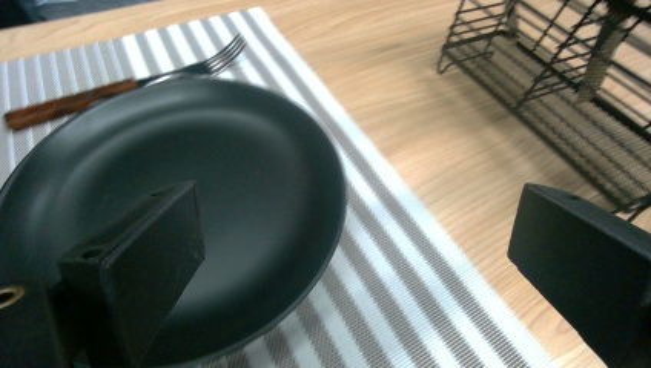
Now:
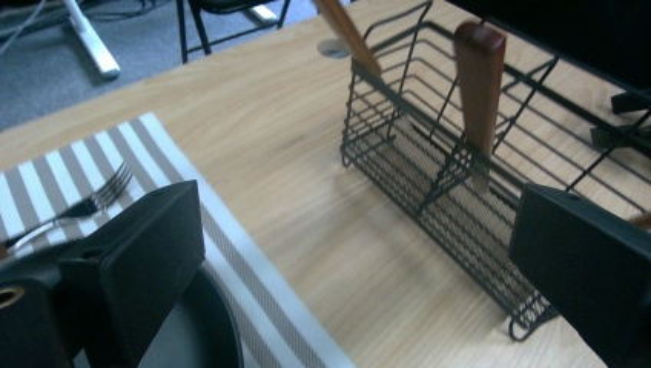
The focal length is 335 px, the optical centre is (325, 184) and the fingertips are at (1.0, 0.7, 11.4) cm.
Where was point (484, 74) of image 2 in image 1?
out of view
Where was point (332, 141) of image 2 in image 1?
[428, 52]
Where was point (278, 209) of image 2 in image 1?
[374, 96]
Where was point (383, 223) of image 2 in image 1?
[475, 122]
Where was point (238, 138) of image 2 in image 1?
[338, 37]
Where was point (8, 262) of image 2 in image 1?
[141, 91]
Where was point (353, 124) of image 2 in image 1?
[461, 32]
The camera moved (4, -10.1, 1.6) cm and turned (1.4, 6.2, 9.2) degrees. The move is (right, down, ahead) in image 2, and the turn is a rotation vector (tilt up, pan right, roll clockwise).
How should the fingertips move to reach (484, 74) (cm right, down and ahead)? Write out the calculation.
Match in image 1: out of view, so can't triangulate
Estimated depth ≈ 11.5 cm
Right of the camera = (x − centre x) × depth ÷ focal length = (484 − 325) × 11.5 ÷ 335 = 5.5 cm
Down from the camera = (y − centre y) × depth ÷ focal length = (74 − 184) × 11.5 ÷ 335 = -3.8 cm
Offset = (right, down, depth) − fingertips = (5.5, -3.8, 11.5) − (1.0, 0.7, 11.4) = (4.5, -4.5, 0.1) cm
If I closed now, would that point be between the fingertips? no
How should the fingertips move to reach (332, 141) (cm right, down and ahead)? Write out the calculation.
Match in image 1: (428, 52)
Lens distortion: small
Without the rotation = (428, 52) rotated by (-1.4, -6.2, -9.2) degrees = (368, 53)
Parallax in y = 53 − 141 = -88 px
Pixels from centre = 53 − 184 = -131 px
Depth = (focal length × move down − pixels from centre × move ahead) ÷ parallax = (335 × (-10.1) − (-131) × 1.6) ÷ (-88) = (-3383.5 − (-209.6)) ÷ (-88) = -3173.9 ÷ (-88) = 36.1 cm
Right of the camera = (x − centre x) × depth ÷ focal length = (332 − 325) × 36.1 ÷ 335 = 0.8 cm
Down from the camera = (y − centre y) × depth ÷ focal length = (141 − 184) × 36.1 ÷ 335 = -4.6 cm
Offset = (right, down, depth) − fingertips = (0.8, -4.6, 36.1) − (1.0, 0.7, 11.4) = (-0.2, -5.3, 24.7) cm
If I closed now, would that point be between the fingertips? no
